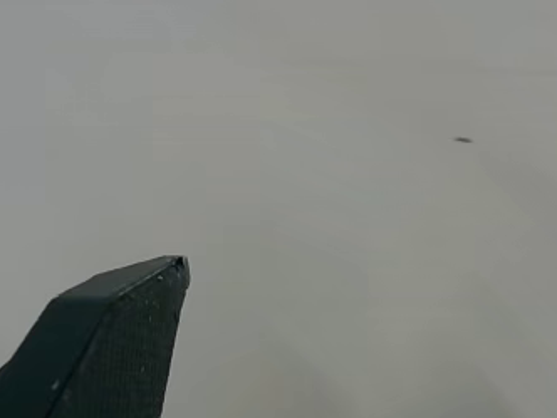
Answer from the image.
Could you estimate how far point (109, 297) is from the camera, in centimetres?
7.7 centimetres, roughly.
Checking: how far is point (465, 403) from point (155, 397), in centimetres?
Estimated: 7.8 centimetres.
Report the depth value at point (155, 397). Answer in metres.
Its depth is about 0.090 metres.
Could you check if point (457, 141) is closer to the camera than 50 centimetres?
yes
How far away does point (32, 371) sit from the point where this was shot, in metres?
Looks like 0.067 metres.
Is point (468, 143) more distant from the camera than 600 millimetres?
no
